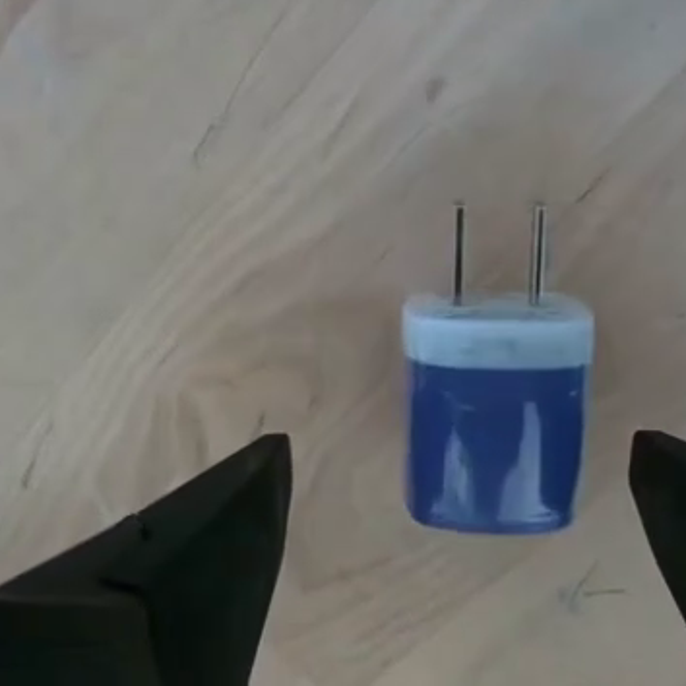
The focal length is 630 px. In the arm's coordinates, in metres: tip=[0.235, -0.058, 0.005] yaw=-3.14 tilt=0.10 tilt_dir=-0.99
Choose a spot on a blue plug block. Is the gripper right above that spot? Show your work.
Blue plug block: pixel (493, 433)
Going straight down, the gripper lands at: (458, 453)
Gap right in the image ≈ 0.005 m
Gap up in the image ≈ 0.007 m
Image right, in the arm's axes = (cos(yaw), sin(yaw)) = (cos(-3.14), sin(-3.14)) = (-1.000, -0.002)
Image up, in the arm's axes = (-sin(yaw), cos(yaw)) = (0.002, -1.000)
Move = gap right × image right + gap up × image up = 0.005 × (-1.000, -0.002) + 0.007 × (0.002, -1.000) = (-0.005, -0.007) m
Target = tip + move = (0.235, -0.058) + (-0.005, -0.007) = (0.230, -0.065) m
Distance to move = √((-0.005)² + (-0.007)²) = 0.009 m
Lined up (within 0.02 m)? 0.009 < 0.02, so yes
